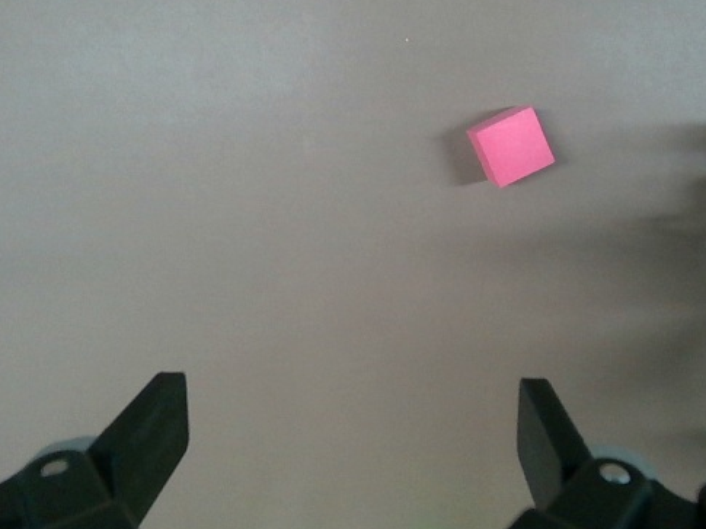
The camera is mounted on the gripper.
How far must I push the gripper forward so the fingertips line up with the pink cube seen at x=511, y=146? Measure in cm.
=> around 38.5 centimeters
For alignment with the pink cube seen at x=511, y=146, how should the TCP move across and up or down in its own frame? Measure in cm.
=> right by 12.7 centimeters, up by 7.6 centimeters
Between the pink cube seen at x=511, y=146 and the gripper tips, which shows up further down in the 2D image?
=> the gripper tips
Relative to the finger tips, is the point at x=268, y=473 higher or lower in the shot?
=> lower
